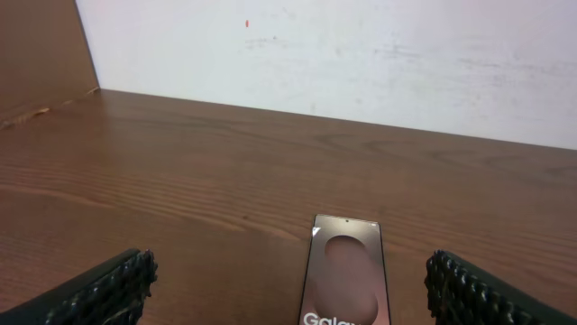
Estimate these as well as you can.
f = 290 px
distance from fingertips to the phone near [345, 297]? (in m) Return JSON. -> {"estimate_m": 0.189}
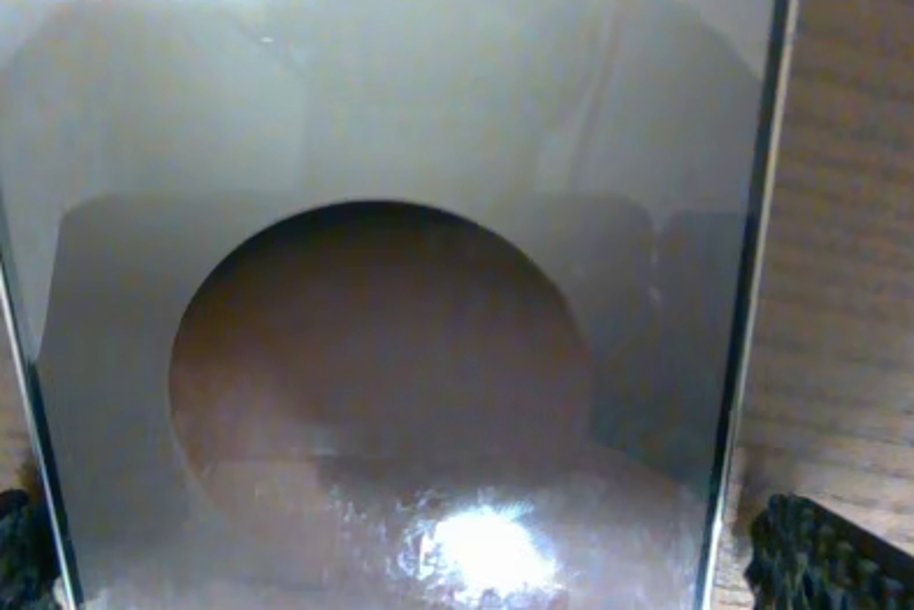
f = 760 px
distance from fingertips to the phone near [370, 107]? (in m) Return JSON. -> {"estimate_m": 0.054}
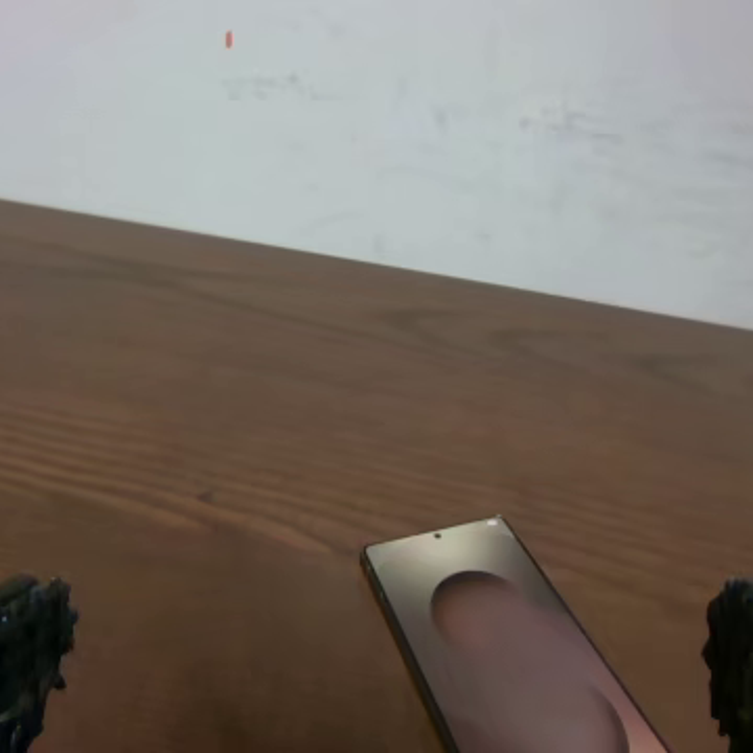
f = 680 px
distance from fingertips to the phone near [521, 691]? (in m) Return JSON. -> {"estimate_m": 0.195}
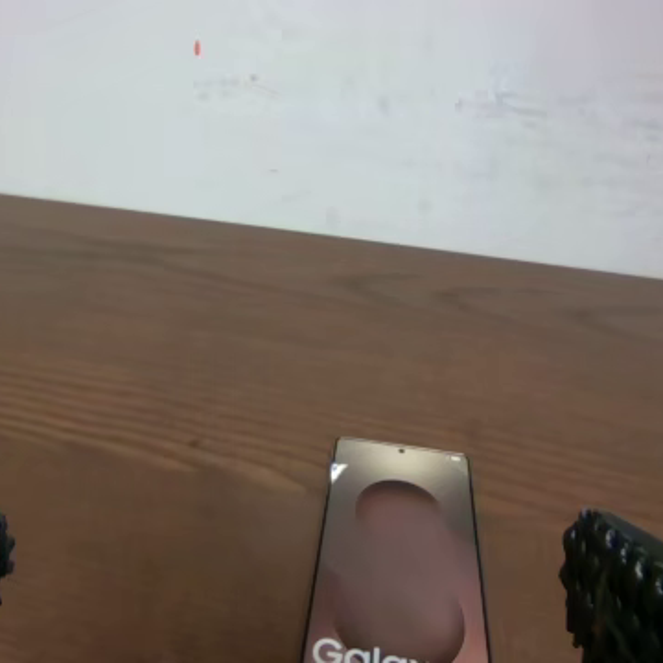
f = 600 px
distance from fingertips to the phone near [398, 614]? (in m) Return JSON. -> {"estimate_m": 0.186}
